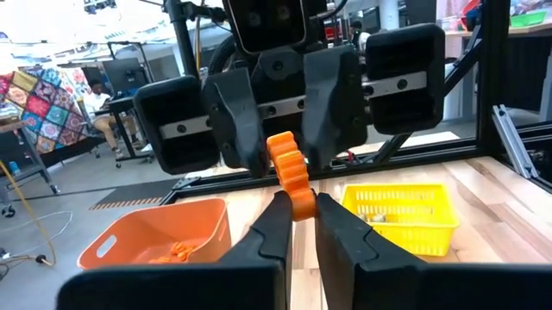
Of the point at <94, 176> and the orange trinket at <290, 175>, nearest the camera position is the orange trinket at <290, 175>.
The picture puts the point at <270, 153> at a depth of 117mm.
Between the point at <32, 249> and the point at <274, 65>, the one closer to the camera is the point at <274, 65>.
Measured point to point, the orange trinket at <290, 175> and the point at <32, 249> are 3237mm apart.
